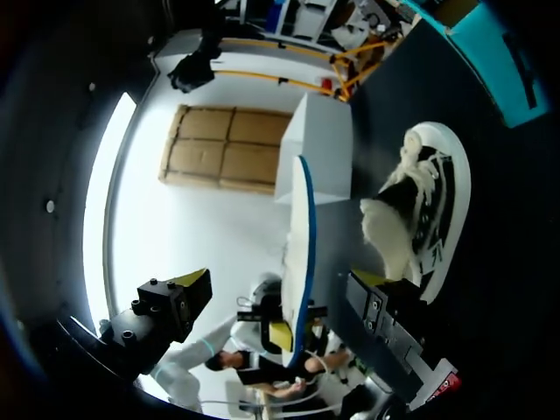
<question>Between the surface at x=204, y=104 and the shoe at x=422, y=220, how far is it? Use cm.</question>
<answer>208.9</answer>
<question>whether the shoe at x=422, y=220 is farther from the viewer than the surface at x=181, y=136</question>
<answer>no</answer>
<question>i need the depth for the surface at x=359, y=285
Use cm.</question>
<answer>9.1</answer>
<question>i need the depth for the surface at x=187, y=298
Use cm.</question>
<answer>7.7</answer>
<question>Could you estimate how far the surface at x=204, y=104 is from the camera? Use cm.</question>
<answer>163.7</answer>
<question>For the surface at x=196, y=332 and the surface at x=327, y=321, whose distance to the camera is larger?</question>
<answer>surface at x=196, y=332</answer>
